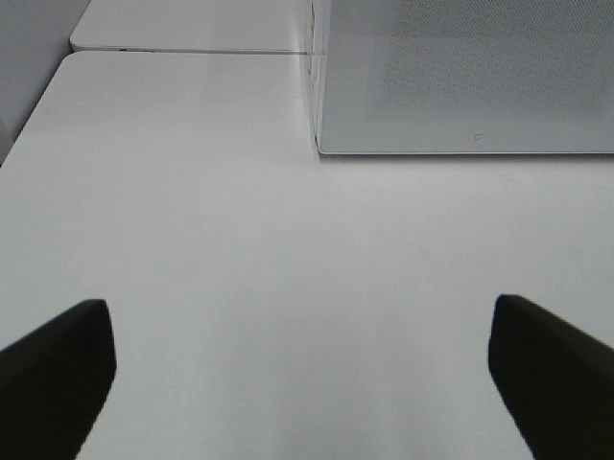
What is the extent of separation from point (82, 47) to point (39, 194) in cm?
29.1

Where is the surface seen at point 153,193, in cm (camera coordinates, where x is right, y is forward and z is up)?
(-15.7, 48.9, 1.7)

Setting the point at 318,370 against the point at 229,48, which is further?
the point at 229,48

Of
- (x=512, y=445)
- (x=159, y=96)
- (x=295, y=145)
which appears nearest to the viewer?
(x=512, y=445)

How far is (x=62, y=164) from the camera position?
0.52 m

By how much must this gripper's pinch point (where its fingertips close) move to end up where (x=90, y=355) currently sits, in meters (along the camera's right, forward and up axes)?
(-0.048, -0.014, -0.001)

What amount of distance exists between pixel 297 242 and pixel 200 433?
0.597 ft

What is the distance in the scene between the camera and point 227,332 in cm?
38.6

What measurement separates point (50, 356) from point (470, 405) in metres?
0.33

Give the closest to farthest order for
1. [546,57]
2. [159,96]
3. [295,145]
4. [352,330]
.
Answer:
[352,330], [546,57], [295,145], [159,96]

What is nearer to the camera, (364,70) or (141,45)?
(364,70)

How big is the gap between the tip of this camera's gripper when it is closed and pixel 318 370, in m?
0.26

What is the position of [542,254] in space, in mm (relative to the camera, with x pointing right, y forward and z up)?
(219, 441, -42)

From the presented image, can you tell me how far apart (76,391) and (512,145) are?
49.6cm

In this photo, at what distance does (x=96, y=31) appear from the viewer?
2.314 feet

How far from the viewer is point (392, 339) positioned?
38.4 centimetres

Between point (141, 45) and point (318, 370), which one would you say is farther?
point (141, 45)

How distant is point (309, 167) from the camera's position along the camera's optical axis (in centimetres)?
51.9

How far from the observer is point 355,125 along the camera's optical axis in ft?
1.56

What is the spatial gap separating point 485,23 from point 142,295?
0.37 metres

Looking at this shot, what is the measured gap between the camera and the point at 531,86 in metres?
0.45

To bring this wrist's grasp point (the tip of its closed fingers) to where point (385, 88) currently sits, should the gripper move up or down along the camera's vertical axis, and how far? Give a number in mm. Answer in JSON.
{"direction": "up", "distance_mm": 146}

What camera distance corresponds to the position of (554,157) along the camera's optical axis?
20.81 inches

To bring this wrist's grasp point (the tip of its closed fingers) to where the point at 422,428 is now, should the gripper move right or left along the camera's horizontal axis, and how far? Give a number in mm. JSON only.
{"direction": "right", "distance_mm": 83}

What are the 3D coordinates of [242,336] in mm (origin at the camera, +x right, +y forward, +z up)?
(-51, 383, -103)

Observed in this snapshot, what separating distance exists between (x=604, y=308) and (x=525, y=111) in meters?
0.20

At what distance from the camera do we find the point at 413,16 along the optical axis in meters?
0.40
